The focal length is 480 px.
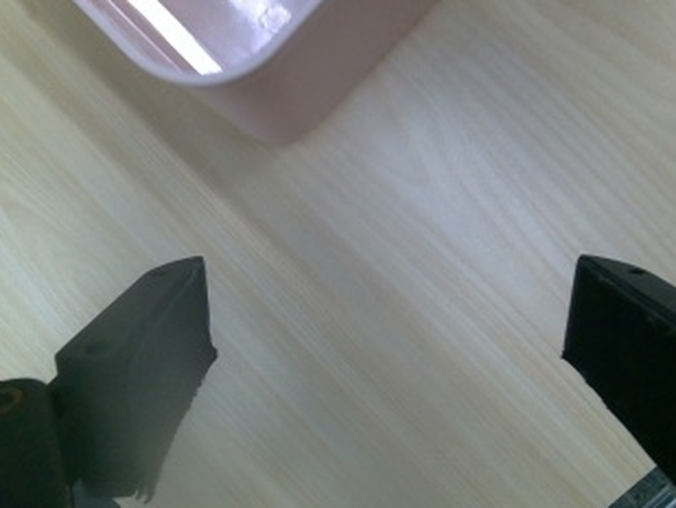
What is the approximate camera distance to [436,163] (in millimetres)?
245

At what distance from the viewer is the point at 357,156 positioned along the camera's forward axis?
0.246 metres

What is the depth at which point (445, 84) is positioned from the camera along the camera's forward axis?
0.792ft

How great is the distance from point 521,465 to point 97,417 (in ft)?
0.809

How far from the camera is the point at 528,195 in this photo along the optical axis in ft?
0.799

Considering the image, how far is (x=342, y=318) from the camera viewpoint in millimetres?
252

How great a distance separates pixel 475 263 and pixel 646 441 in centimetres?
17.6

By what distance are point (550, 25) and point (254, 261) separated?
19.3 centimetres

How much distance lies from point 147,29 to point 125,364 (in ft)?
0.756

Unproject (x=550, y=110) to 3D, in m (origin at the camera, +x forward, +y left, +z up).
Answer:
(0.240, -0.108, 0.073)

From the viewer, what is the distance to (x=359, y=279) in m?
0.251

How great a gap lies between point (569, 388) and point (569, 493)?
58 millimetres

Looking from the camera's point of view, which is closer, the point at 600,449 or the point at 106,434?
the point at 106,434

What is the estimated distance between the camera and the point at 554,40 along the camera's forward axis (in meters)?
0.237

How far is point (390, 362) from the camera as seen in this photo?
25.3cm

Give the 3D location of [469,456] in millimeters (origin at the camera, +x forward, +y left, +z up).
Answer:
(254, -71, -109)

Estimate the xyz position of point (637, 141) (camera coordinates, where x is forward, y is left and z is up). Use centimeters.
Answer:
(23.9, -15.3, 5.8)

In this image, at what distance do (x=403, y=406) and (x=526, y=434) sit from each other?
2.65 inches

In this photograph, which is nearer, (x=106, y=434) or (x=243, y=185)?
(x=106, y=434)

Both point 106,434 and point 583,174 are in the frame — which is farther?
point 583,174

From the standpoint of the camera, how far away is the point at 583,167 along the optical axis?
0.792 ft
